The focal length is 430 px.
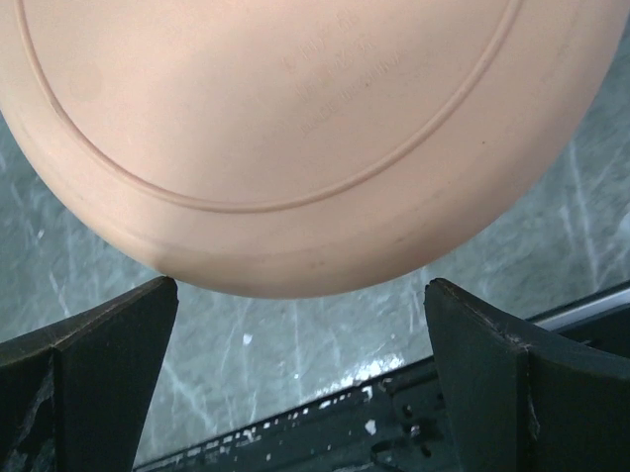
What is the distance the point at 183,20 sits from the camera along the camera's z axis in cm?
11.4

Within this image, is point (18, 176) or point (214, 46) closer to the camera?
point (214, 46)

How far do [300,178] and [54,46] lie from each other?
8.5cm

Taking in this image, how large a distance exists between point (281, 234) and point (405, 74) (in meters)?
0.05

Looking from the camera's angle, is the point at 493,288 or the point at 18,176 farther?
the point at 18,176

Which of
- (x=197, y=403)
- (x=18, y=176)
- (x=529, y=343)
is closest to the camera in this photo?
(x=529, y=343)

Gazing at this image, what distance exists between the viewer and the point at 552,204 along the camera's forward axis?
1.064ft

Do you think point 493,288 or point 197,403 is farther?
point 197,403

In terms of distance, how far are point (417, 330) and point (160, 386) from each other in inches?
9.90

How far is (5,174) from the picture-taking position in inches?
17.48

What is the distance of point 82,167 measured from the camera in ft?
0.40

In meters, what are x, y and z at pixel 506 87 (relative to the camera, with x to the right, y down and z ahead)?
(0.041, -0.032, 0.092)

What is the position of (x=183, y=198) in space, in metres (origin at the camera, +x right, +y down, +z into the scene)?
(-0.034, -0.010, 0.112)

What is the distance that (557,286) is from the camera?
0.33m

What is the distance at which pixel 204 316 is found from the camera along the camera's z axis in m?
0.40

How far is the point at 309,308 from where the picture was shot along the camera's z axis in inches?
14.77

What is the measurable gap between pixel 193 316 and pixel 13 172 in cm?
24.6

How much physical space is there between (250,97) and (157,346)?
0.08 meters

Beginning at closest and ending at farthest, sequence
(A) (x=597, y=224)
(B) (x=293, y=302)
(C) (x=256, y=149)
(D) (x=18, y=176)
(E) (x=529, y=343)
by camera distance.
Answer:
(E) (x=529, y=343) → (C) (x=256, y=149) → (A) (x=597, y=224) → (B) (x=293, y=302) → (D) (x=18, y=176)

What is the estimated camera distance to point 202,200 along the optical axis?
0.11 m

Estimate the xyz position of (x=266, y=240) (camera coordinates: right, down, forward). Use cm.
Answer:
(-1.2, 0.1, 10.7)

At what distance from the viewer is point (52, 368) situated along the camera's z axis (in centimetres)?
8.2

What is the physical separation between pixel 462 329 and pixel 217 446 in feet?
1.20
